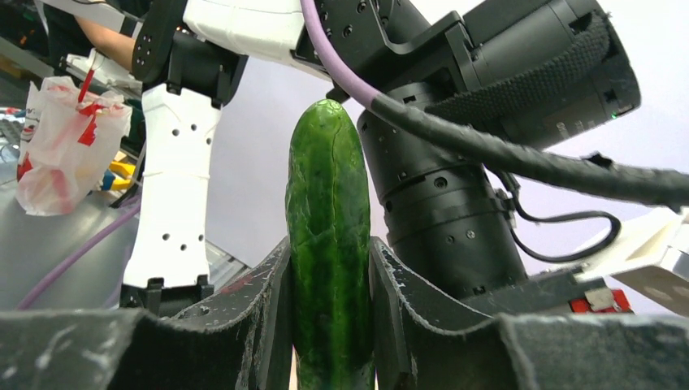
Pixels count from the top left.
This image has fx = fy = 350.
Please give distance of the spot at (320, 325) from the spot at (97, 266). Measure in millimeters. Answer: 533 mm
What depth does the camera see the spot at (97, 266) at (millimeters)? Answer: 504 mm
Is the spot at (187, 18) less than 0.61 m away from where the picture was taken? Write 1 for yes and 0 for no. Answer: 1
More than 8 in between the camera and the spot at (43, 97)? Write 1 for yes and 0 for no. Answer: 1
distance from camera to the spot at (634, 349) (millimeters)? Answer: 32 mm
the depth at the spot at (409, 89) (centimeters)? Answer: 16.9 cm
